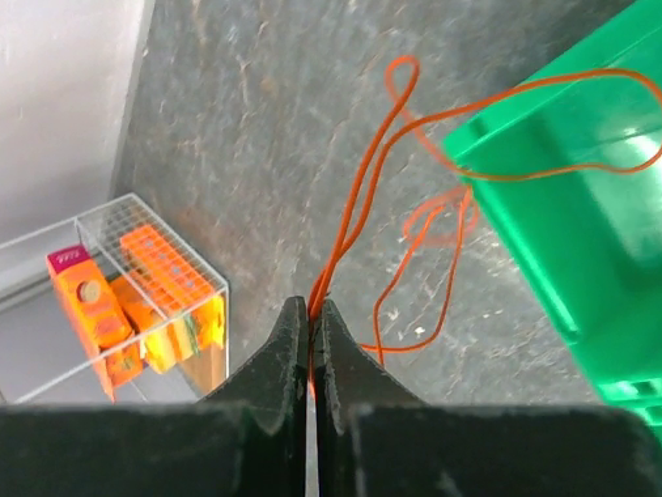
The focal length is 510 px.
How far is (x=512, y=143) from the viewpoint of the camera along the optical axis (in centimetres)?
24.0

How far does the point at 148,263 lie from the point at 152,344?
94 millimetres

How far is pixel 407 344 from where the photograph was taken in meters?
0.399

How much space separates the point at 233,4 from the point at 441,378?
1.034ft

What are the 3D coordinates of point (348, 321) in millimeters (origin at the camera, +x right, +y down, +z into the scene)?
(15, 63, 442)

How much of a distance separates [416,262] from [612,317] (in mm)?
137

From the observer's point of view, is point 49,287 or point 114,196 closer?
point 114,196

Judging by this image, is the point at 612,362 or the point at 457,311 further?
the point at 457,311

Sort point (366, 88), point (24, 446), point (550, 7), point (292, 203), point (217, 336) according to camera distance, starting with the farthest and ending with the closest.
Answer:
1. point (217, 336)
2. point (292, 203)
3. point (366, 88)
4. point (550, 7)
5. point (24, 446)

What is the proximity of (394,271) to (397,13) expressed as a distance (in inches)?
6.78

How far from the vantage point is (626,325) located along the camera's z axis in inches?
8.87

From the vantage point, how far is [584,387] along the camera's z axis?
301mm

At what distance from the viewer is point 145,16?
45.1 cm

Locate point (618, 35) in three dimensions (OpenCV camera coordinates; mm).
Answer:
(80, -59, 143)

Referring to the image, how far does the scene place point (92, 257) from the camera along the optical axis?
57.8cm

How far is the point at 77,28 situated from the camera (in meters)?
0.444

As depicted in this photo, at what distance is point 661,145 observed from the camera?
218 mm

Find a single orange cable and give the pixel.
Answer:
(377, 170)
